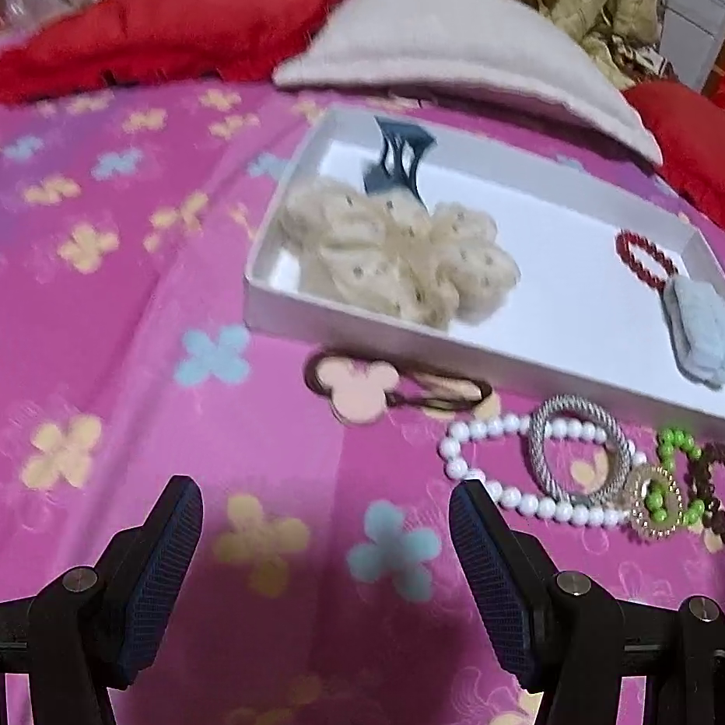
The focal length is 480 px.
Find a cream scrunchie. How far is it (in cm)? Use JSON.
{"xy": [404, 262], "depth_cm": 22.0}
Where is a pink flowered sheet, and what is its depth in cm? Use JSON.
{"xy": [19, 332], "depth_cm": 21.5}
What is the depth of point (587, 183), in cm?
32.1
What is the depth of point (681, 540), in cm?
18.8
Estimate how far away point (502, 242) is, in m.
0.295
